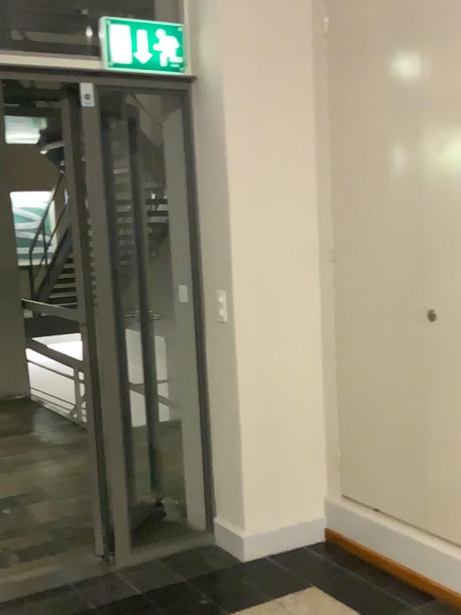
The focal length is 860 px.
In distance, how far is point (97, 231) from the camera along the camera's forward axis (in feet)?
12.9

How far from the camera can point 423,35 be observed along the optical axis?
3209 millimetres

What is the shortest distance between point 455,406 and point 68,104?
208 cm

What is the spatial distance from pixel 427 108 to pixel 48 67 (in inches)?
59.8

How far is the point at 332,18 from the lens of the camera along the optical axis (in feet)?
12.1

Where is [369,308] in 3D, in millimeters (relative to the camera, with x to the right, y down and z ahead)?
(591, 4, 3635)

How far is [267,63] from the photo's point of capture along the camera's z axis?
369 centimetres

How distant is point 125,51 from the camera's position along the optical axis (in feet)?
12.0

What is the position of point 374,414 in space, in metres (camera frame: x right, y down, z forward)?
(0.62, 0.46, 3.67)

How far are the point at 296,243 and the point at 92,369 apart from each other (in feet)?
3.72

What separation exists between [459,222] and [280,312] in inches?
39.7

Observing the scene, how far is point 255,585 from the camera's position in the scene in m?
3.55

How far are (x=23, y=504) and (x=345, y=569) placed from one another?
1.99 meters

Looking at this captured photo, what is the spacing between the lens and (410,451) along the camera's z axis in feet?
11.4

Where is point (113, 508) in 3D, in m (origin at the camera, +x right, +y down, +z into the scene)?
(-0.53, 0.91, 3.90)

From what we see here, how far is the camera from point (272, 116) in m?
3.73

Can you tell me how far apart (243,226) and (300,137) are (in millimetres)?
499

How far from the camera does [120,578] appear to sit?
3.71 metres
